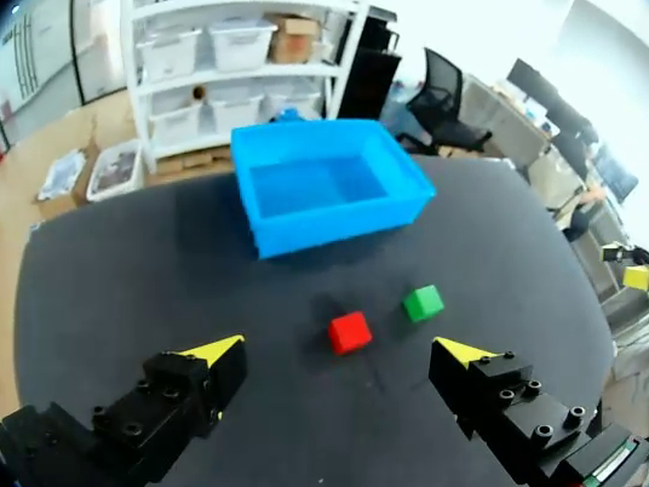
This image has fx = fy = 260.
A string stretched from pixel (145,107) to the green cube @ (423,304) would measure 154.2 centimetres.
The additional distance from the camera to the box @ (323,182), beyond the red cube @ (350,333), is 14.4 centimetres.
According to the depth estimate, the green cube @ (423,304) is 25.5 centimetres from the camera.
